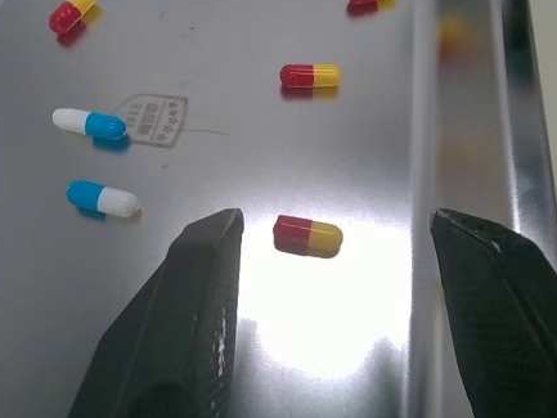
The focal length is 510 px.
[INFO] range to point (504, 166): 12 cm
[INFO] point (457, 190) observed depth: 13 cm
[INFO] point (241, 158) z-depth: 15 cm
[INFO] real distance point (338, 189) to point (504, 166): 4 cm
